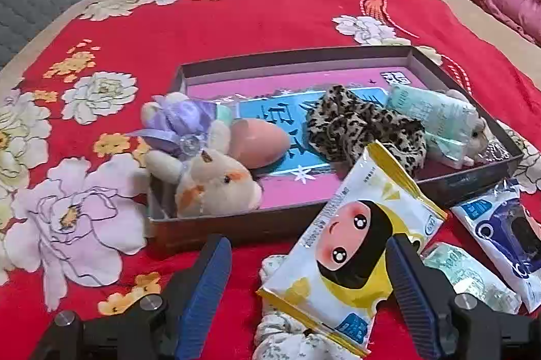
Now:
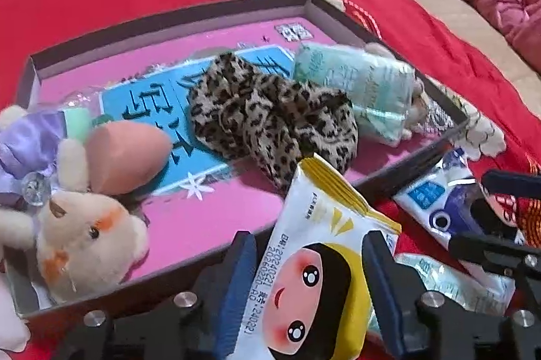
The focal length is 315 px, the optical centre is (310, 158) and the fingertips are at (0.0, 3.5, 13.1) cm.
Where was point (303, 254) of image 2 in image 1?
[357, 205]
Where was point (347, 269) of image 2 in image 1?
[389, 227]
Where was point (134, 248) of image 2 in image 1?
[250, 201]
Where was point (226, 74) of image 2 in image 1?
[336, 100]
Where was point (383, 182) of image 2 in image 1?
[443, 195]
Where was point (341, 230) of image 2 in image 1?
[390, 197]
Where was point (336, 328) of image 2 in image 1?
[371, 267]
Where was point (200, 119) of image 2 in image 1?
[313, 129]
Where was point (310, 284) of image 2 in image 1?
[358, 226]
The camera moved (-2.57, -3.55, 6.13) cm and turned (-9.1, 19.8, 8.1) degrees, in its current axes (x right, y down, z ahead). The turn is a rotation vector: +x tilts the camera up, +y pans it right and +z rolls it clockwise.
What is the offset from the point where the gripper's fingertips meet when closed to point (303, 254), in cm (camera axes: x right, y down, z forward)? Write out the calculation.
In image 1: (357, 205)
Lens distortion: small
With the camera's turn undone = (357, 205) rotated by (9.1, -19.8, -8.1) degrees = (250, 155)
Parallax in y = 155 - 254 = -99 px
Pixels from centre = 155 - 158 = -3 px
Depth = (focal length * move down - pixels from centre * move ahead) / parallax = (315 * (-3.55) - (-3) * 6.13) / (-99) = (-1118.25 - (-18.39)) / (-99) = -1099.86 / (-99) = 11.1 cm
Right of the camera = (x - centre x) * depth / focal length = (303 - 310) * 11.1 / 315 = -0.2 cm
Down from the camera = (y - centre y) * depth / focal length = (254 - 158) * 11.1 / 315 = 3.4 cm
Offset = (right, down, depth) - fingertips = (-0.2, 3.4, 11.1) - (0.0, 3.5, 13.1) = (-0.2, -0.1, -2.0) cm
If I closed now, would that point be between the fingertips? yes
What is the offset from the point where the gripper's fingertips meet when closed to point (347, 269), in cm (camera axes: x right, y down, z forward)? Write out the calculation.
In image 1: (389, 227)
Lens distortion: small
With the camera's turn undone = (389, 227) rotated by (9.1, -19.8, -8.1) degrees = (283, 171)
Parallax in y = 171 - 269 = -98 px
Pixels from centre = 171 - 158 = 13 px
Depth = (focal length * move down - pixels from centre * move ahead) / parallax = (315 * (-3.55) - 13 * 6.13) / (-98) = (-1118.25 - 79.69) / (-98) = -1197.94 / (-98) = 12.2 cm
Right of the camera: about 1.5 cm
Down from the camera: about 4.5 cm
Offset = (right, down, depth) - fingertips = (1.5, 4.5, 12.2) - (0.0, 3.5, 13.1) = (1.5, 1.0, -0.9) cm
If I closed now, would that point be between the fingertips? yes
